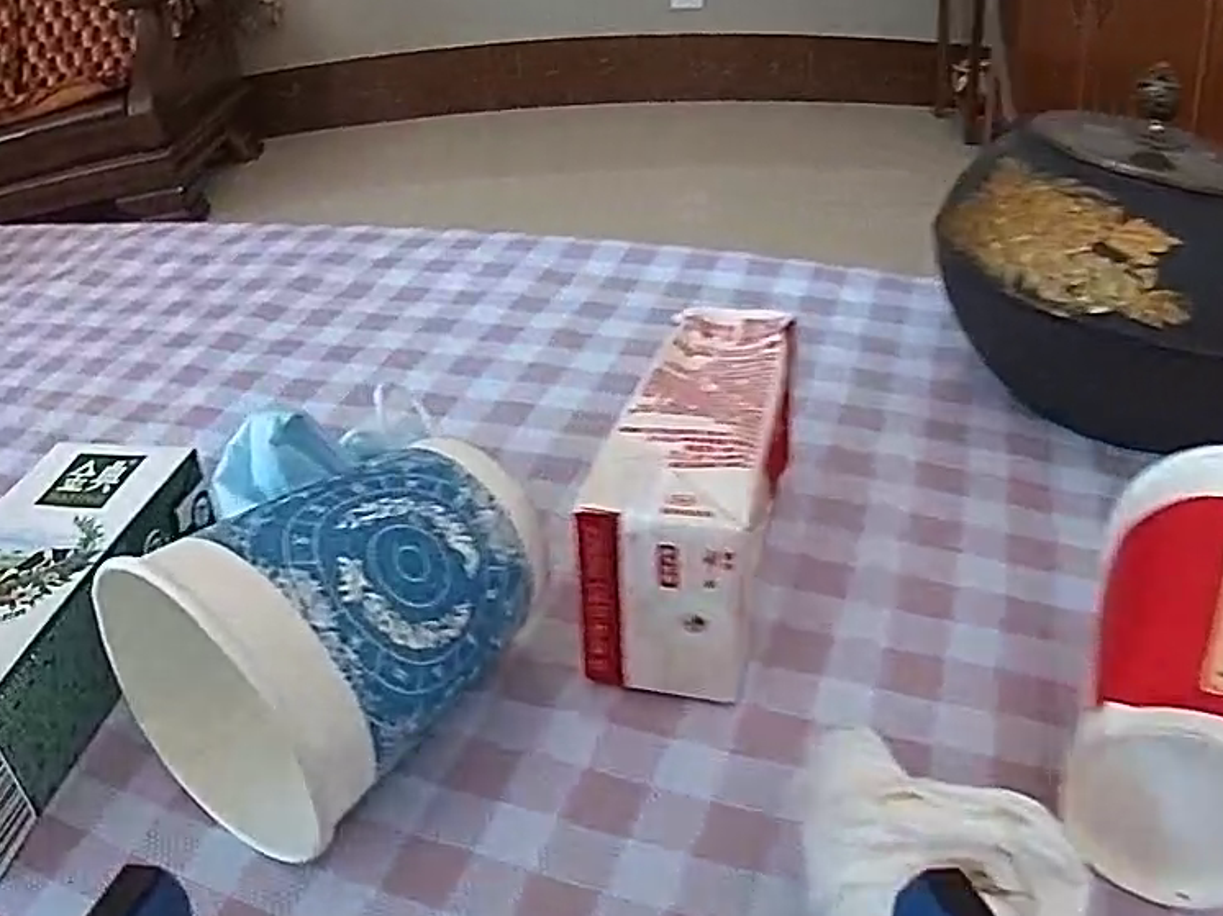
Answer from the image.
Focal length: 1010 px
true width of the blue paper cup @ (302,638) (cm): 5.9
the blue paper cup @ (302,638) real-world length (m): 0.096
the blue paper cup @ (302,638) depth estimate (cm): 17.6
